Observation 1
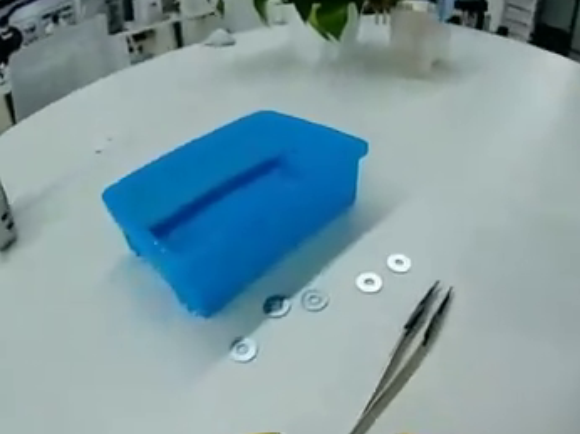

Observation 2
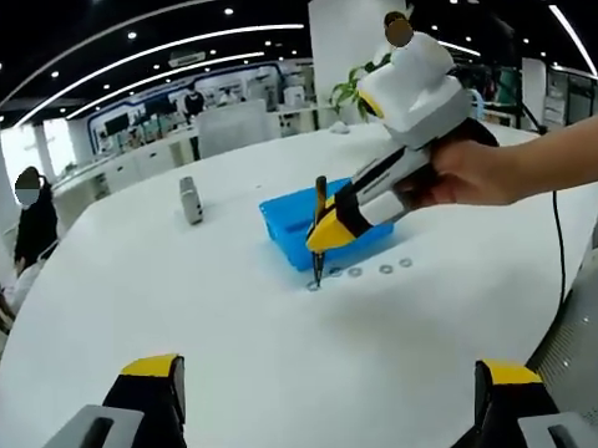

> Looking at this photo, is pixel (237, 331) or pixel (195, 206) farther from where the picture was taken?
pixel (195, 206)
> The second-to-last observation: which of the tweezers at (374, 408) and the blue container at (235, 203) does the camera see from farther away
blue container
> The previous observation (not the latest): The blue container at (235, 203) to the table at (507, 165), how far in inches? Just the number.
11.1
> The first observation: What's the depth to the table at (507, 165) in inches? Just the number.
12.9
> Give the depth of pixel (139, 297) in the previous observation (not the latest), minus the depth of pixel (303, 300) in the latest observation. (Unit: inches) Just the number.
-2.0
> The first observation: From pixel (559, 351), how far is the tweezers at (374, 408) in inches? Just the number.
4.9
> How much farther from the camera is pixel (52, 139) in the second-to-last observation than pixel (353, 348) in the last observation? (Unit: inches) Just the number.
12.0
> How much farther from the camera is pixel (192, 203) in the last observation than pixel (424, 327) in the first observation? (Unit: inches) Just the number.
11.1
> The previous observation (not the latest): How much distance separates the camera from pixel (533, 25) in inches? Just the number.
169.9
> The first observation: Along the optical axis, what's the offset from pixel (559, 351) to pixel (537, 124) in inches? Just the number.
10.3
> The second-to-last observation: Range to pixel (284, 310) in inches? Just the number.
8.2
